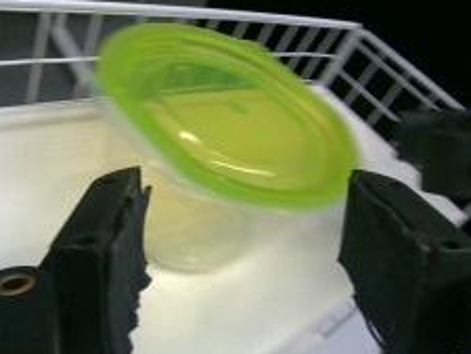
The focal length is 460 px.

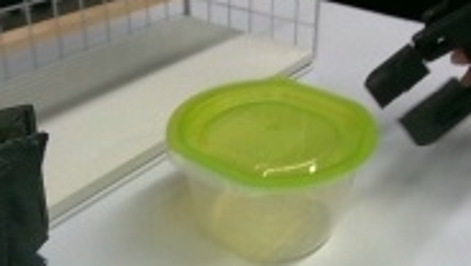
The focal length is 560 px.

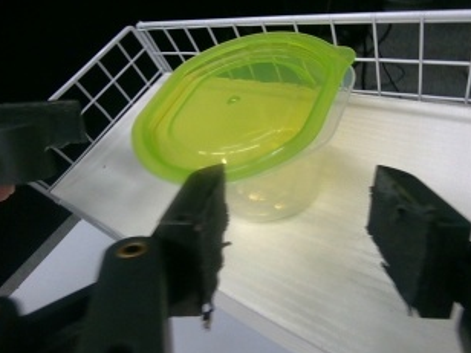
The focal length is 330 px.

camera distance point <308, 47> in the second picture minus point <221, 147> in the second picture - 10.0 inches
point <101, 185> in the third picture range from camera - 10.5 inches
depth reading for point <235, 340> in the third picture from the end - 6.9 inches
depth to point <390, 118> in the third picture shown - 7.7 inches
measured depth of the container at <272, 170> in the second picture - 10.2 inches
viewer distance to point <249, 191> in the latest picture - 7.7 inches
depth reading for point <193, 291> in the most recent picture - 3.1 inches
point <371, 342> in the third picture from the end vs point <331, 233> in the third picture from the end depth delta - 9.2 inches
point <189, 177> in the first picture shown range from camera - 5.5 inches
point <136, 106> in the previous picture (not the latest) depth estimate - 16.0 inches
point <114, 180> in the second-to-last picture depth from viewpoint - 13.4 inches
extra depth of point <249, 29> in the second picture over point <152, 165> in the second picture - 8.0 inches
